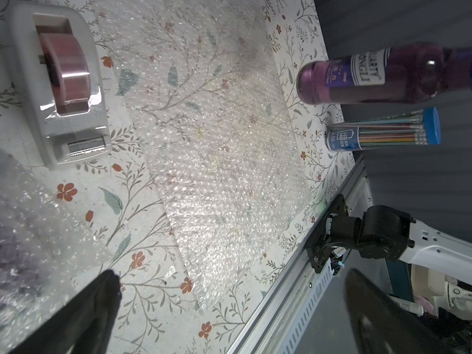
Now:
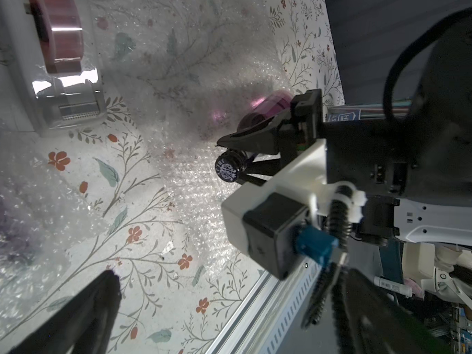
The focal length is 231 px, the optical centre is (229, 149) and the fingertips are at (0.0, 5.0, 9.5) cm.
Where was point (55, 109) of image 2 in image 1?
[64, 147]
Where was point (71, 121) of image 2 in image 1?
[78, 156]
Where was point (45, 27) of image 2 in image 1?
[56, 74]
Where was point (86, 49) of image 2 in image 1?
[93, 90]
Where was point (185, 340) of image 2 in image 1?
out of view
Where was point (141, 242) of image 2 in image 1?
[144, 267]
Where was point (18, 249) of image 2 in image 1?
[29, 281]
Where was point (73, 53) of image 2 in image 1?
[81, 95]
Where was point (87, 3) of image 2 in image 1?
[94, 47]
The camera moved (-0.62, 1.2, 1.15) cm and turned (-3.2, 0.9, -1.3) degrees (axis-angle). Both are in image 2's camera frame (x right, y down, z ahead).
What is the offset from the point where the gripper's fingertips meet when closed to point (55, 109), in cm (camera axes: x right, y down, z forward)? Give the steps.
Match in image 1: (64, 147)
Lens distortion: small, but non-square pixels can throw off triangulation
Depth ≈ 16.4 cm
Right of the camera = (x − centre x) × depth ÷ focal length = (55 − 229) × 16.4 ÷ 231 = -12.4 cm
Down from the camera = (y − centre y) × depth ÷ focal length = (109 − 149) × 16.4 ÷ 231 = -2.8 cm
Offset = (right, down, depth) − fingertips = (-12.4, -2.8, 16.4) − (0.0, 5.0, 9.5) = (-12.4, -7.8, 6.9) cm
Between the fingers? no
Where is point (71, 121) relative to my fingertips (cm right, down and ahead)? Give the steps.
Match in image 1: (78, 156)
Lens distortion: small, but non-square pixels can throw off triangulation
Depth ≈ 17.2 cm
Right of the camera = (x − centre x) × depth ÷ focal length = (71 − 229) × 17.2 ÷ 231 = -11.8 cm
Down from the camera = (y − centre y) × depth ÷ focal length = (121 − 149) × 17.2 ÷ 231 = -2.1 cm
Offset = (right, down, depth) − fingertips = (-11.8, -2.1, 17.2) − (0.0, 5.0, 9.5) = (-11.8, -7.1, 7.7) cm
Between the fingers? no
